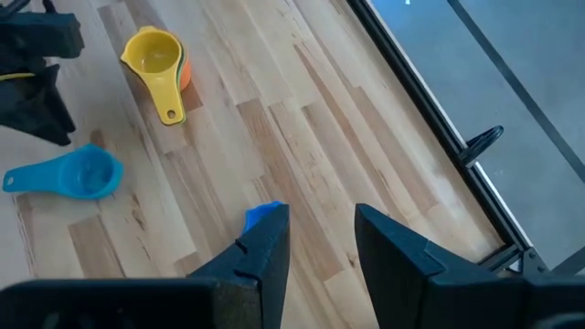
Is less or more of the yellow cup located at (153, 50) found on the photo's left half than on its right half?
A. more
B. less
A.

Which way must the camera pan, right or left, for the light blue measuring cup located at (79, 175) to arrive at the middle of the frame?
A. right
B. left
B.

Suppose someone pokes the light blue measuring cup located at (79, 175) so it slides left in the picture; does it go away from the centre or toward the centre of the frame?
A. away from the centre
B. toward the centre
A.

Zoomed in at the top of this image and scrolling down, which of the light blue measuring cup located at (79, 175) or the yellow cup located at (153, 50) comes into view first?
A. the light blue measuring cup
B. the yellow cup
B.

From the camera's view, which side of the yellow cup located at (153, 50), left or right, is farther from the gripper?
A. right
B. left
B.

